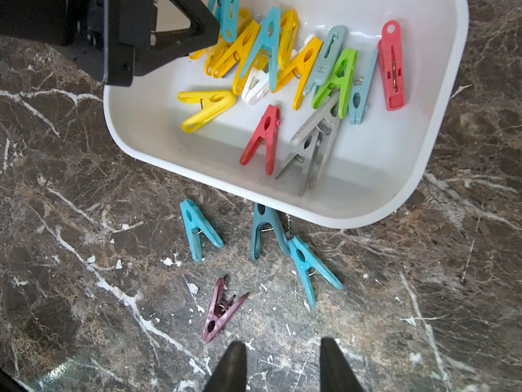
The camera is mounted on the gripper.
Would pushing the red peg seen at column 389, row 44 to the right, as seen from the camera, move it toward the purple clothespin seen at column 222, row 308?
no
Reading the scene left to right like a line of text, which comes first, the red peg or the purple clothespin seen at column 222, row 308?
the purple clothespin
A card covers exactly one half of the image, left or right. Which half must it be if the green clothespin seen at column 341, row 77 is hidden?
right
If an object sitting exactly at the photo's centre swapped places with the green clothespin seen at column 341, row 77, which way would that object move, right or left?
right
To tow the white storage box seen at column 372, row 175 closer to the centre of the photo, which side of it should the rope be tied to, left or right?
left
